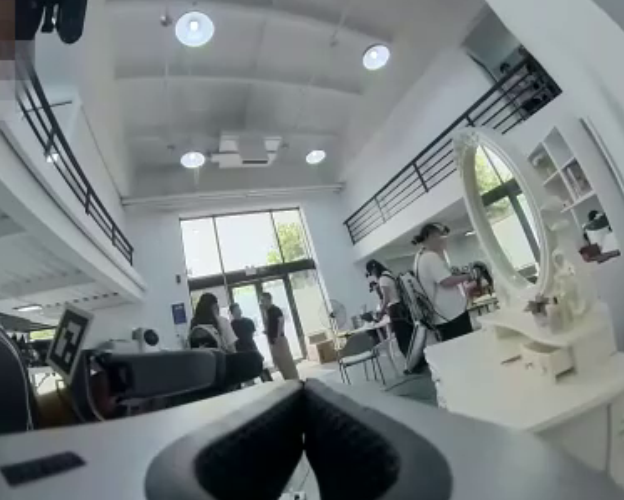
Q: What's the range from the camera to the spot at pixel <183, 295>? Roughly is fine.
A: 5.0 meters
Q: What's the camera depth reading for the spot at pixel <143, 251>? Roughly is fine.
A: 4.9 meters
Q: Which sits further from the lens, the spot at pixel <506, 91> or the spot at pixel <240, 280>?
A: the spot at pixel <240, 280>
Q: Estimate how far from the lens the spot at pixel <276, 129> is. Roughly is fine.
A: 5.7 meters
